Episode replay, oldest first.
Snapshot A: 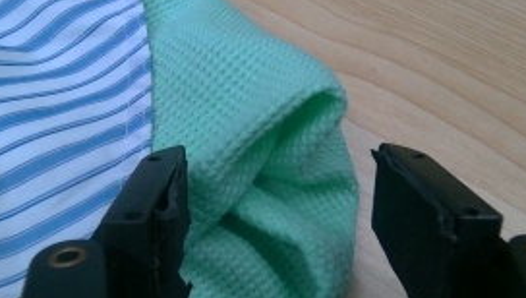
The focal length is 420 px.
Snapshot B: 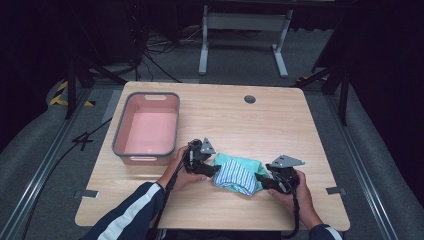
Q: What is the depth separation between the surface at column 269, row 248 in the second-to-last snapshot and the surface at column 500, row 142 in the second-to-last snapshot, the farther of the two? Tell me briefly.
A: Estimated 5 centimeters.
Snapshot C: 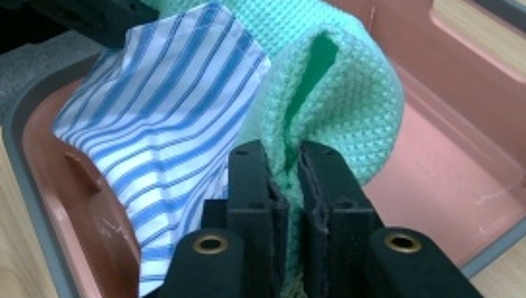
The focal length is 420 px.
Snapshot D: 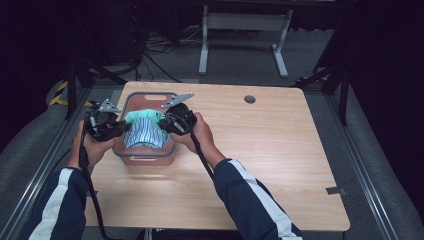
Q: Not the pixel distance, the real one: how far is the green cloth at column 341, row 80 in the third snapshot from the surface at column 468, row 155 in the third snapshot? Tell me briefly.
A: About 21 centimeters.
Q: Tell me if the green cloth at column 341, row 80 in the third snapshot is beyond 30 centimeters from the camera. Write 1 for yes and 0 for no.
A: 0
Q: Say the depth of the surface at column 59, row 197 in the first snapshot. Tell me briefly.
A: Estimated at 10 centimeters.
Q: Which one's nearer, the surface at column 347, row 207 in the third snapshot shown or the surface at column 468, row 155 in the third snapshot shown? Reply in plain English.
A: The surface at column 347, row 207 in the third snapshot shown, it seems.
